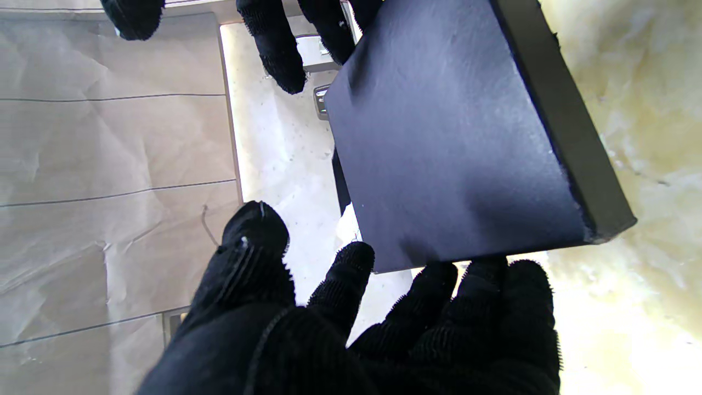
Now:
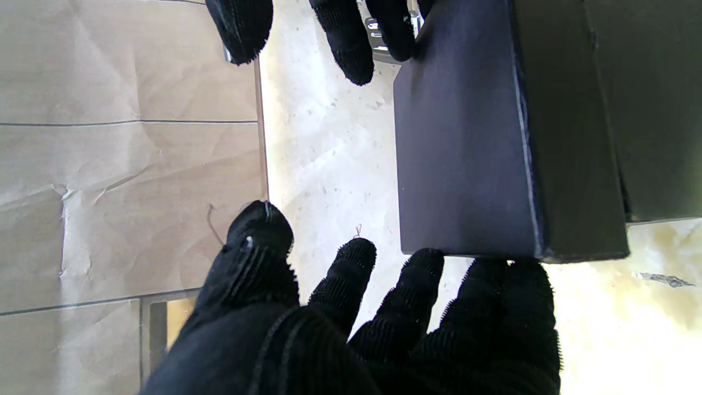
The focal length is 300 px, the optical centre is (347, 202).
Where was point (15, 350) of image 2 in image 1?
[82, 355]
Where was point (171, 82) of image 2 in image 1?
[171, 158]
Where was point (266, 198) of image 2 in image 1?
hidden
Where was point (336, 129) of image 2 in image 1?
[294, 178]
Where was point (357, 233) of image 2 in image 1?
[314, 254]
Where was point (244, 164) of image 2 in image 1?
[228, 212]
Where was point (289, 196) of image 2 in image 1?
hidden
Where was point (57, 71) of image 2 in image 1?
[90, 159]
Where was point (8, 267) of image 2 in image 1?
[72, 300]
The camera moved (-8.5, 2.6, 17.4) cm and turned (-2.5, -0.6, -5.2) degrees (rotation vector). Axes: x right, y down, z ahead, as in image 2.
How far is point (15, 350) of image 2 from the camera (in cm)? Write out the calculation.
In image 1: (82, 355)
Lens distortion: too large to triangulate
Depth by eye ≈ 30.8 cm
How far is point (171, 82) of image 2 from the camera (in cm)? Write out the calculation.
In image 1: (171, 158)
Lens distortion: small
Without the rotation = (171, 158) rotated by (2.5, 0.6, 5.2) degrees = (179, 129)
Disparity in y = 129 - 82 = 47 px
Pixels from centre = 129 - 202 = -73 px
Depth = (focal length · move down - pixels from centre · move ahead) / disparity = (300 · 2.6 - (-73) · 17.4) / 47 = (780 - (-1270.2)) / 47 = 2050.2 / 47 = 43.6 cm
